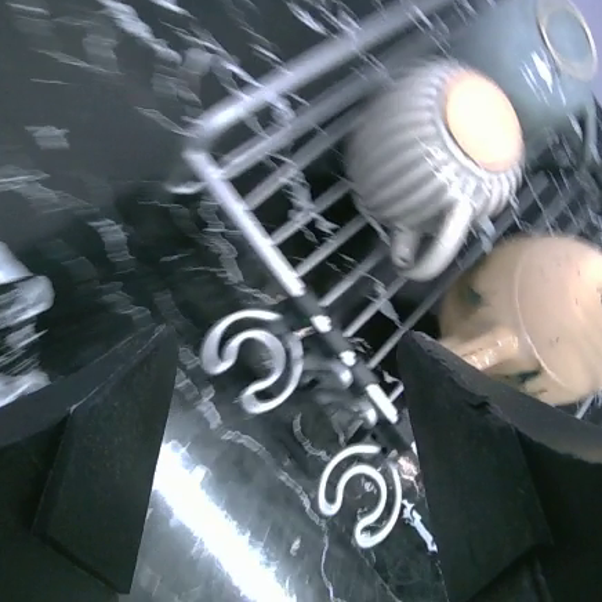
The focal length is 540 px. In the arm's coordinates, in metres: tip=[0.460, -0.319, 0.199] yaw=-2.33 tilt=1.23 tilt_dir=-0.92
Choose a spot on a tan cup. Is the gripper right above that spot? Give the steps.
Tan cup: at (543, 318)
Spot straight below the gripper: (153, 402)
Gap right in the image ≈ 0.176 m
Gap up in the image ≈ 0.043 m
Image right, in the arm's axes = (cos(yaw), sin(yaw)) = (cos(-2.33), sin(-2.33)) = (-0.688, -0.725)
Image up, in the arm's axes = (-sin(yaw), cos(yaw)) = (0.725, -0.688)
Move = gap right · image right + gap up · image up = 0.176 · (-0.688, -0.725) + 0.043 · (0.725, -0.688) = (-0.090, -0.157) m
New position = tip + move = (0.460, -0.319) + (-0.090, -0.157) = (0.370, -0.476) m
Distance to move = √((-0.090)² + (-0.157)²) = 0.181 m
Lined up (within 0.02 m)? 0.181 ≥ 0.02, so no
